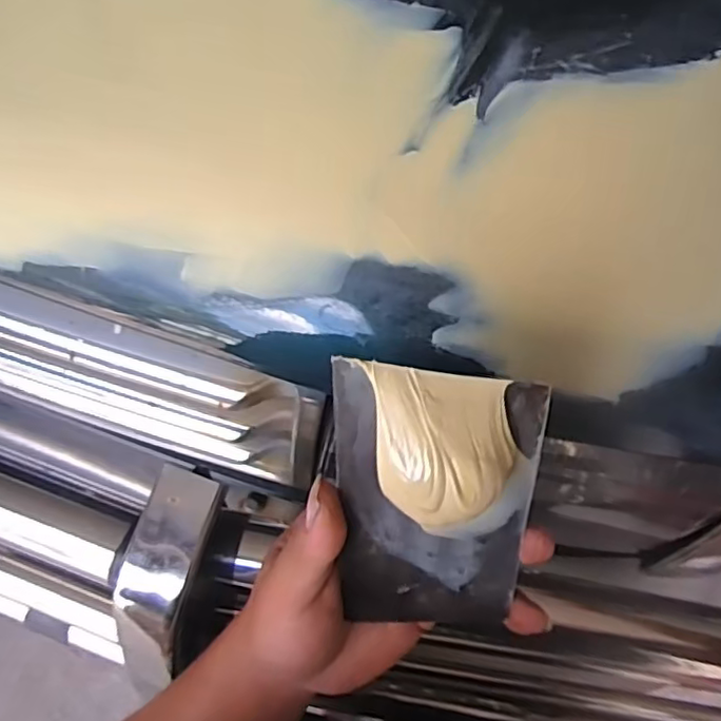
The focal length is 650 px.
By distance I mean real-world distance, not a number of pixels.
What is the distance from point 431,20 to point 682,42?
11.6cm

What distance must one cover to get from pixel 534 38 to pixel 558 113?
39mm

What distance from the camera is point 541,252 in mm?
290

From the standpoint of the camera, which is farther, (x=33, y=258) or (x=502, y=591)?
(x=33, y=258)

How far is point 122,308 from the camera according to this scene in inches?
12.67

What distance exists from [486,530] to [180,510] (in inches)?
5.80

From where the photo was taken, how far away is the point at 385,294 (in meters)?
0.293

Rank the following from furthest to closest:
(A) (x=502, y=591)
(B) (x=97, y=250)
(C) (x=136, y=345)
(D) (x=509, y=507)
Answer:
1. (C) (x=136, y=345)
2. (B) (x=97, y=250)
3. (A) (x=502, y=591)
4. (D) (x=509, y=507)

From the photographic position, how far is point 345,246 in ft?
0.968

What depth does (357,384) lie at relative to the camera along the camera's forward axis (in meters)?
0.220

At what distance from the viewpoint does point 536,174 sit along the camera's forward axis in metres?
0.289

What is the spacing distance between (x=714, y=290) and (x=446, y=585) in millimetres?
173

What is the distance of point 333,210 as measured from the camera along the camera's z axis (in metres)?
0.297

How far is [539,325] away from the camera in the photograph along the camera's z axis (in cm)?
29.4

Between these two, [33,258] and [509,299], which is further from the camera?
[33,258]

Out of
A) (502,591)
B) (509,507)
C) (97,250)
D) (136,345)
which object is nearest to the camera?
(509,507)

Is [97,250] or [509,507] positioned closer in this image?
[509,507]

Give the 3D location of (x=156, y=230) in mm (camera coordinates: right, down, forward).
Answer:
(-96, -61, 306)

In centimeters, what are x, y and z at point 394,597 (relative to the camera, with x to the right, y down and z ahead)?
(1.5, 10.1, 27.9)

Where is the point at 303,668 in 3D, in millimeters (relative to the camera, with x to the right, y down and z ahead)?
(-24, 131, 277)

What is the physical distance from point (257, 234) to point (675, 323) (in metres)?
0.191

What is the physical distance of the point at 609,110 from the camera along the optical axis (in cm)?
29.0

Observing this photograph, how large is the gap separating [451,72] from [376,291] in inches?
4.16
